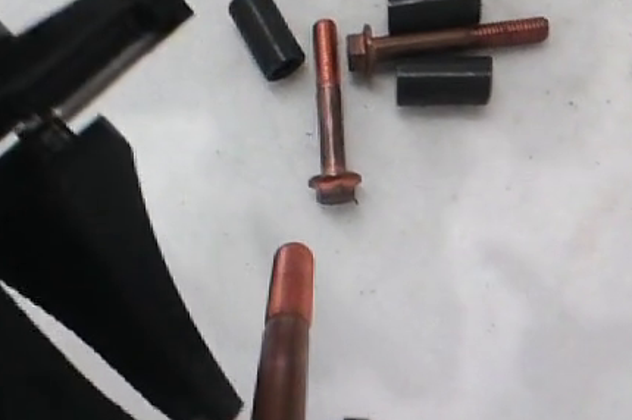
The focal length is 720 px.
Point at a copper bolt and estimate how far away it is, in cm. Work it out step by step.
Pixel: (335, 185)
Endpoints: (335, 24), (335, 203)
Size in the image = 203 - 24 = 179 px
Real size ≈ 6.8 cm
Distance from the camera = focal length · real size / size in the image = 720 · 6.8 / 179 = 27.4 cm
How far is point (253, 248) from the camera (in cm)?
27.9
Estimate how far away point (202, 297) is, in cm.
28.3
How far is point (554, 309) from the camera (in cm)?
25.8
